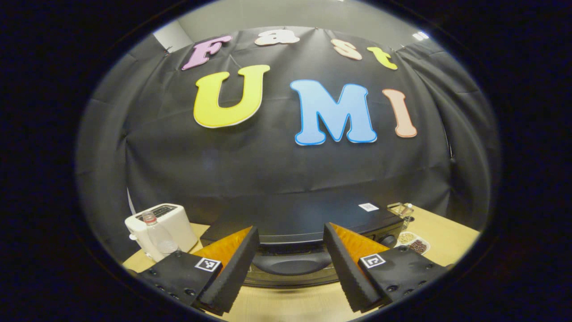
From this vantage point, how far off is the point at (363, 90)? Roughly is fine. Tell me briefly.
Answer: Estimated at 0.53 m.
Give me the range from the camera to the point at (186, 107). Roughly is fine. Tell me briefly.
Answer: Close to 0.48 m.
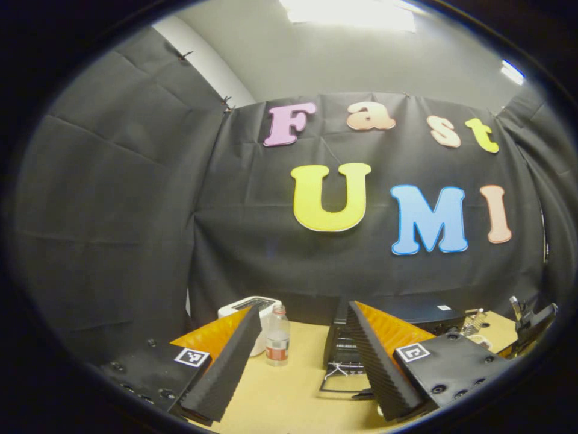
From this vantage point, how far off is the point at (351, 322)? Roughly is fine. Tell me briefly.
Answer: Estimated at 0.12 m.
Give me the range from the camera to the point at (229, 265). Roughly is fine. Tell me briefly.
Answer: Close to 0.86 m.
